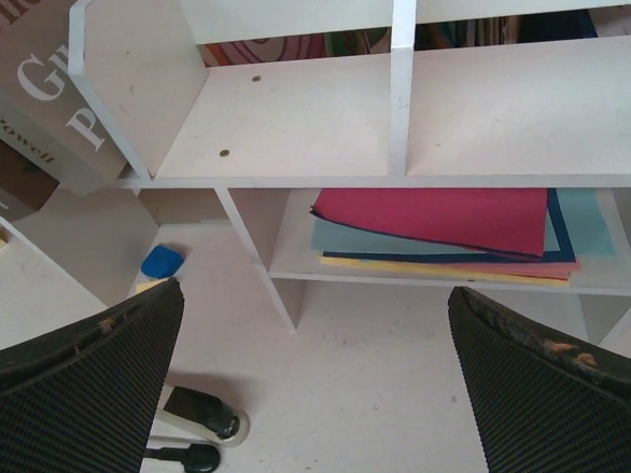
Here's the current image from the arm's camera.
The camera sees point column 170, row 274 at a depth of 577 mm.
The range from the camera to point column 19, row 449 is 70 mm.
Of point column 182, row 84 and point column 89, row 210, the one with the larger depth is point column 89, row 210.
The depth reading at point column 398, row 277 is 375 mm.
